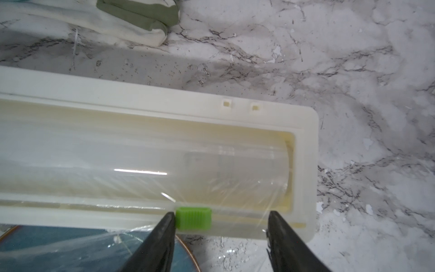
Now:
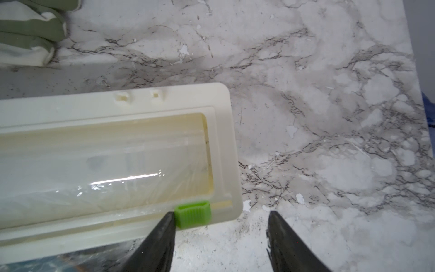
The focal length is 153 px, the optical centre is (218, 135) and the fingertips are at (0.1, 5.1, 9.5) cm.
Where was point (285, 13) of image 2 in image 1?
[373, 28]
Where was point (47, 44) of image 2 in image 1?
[164, 28]
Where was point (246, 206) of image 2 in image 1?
[319, 207]
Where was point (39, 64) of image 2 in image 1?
[156, 45]
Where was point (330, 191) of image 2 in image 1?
[398, 208]
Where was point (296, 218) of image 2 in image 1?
[363, 228]
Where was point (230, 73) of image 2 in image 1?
[317, 79]
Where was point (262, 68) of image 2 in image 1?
[346, 78]
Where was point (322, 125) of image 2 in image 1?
[397, 142]
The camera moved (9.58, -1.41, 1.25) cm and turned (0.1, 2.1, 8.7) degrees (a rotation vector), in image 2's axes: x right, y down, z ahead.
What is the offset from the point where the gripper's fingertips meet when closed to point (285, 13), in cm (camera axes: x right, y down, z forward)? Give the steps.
In image 1: (373, 28)
Lens distortion: small
Corrected for the turn = (373, 28) rotated by (-0.1, -2.1, -8.7) degrees = (345, 11)
Parallax in x = 345 - 285 = 60 px
Pixels from centre = 345 - 218 = 127 px
Depth = (focal length × move right - pixels from centre × move ahead) / parallax = (153 × 9.58 - 127 × 1.25) / 60 = (1465.74 - 158.75) / 60 = 1306.99 / 60 = 21.8 cm
Right of the camera ≈ 9.7 cm
Down from the camera ≈ -16.3 cm
Offset = (right, down, depth) - fingertips = (9.7, -16.3, 21.8) - (0.1, 5.1, 9.5) = (9.6, -21.4, 12.3) cm
Between the fingers? no
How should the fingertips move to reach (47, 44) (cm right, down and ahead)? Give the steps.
In image 1: (164, 28)
Lens distortion: small
Corrected for the turn = (164, 28) rotated by (-0.1, -2.1, -8.7) degrees = (142, 37)
Parallax in x = 142 - 47 = 95 px
Pixels from centre = 142 - 218 = -76 px
Depth = (focal length × move right - pixels from centre × move ahead) / parallax = (153 × 9.58 - (-76) × 1.25) / 95 = (1465.74 - (-95)) / 95 = 1560.74 / 95 = 16.4 cm
Right of the camera ≈ -18.5 cm
Down from the camera ≈ -9.0 cm
Offset = (right, down, depth) - fingertips = (-18.5, -9.0, 16.4) - (0.1, 5.1, 9.5) = (-18.6, -14.1, 6.9) cm
Between the fingers? no
